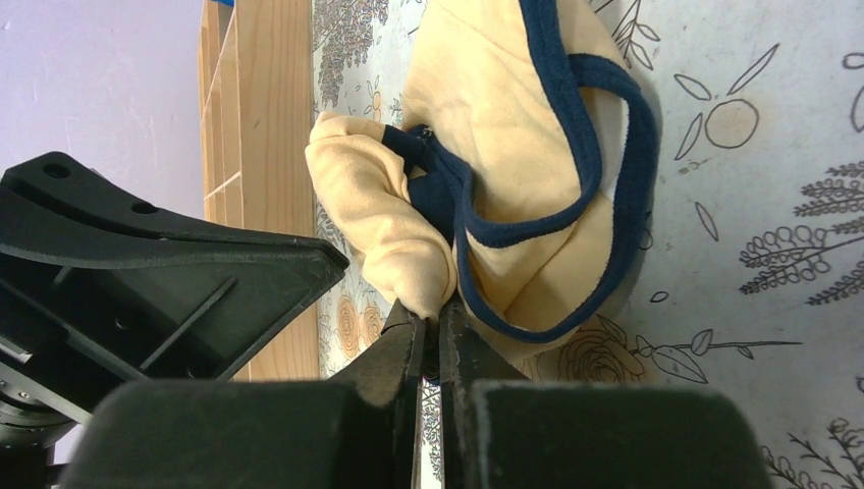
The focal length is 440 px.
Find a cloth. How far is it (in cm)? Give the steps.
Location: (520, 165)
Opposite edges: (381, 292), (616, 49)
Apparent size = sqrt((616 - 381)^2 + (292 - 49)^2) = 338 px
True size ≈ 9.0 cm
Depth = focal length * true size / apparent size = 440 * 9.0 / 338 = 11.7 cm
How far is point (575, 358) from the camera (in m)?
0.117
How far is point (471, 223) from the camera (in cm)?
11.7
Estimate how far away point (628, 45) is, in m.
0.099
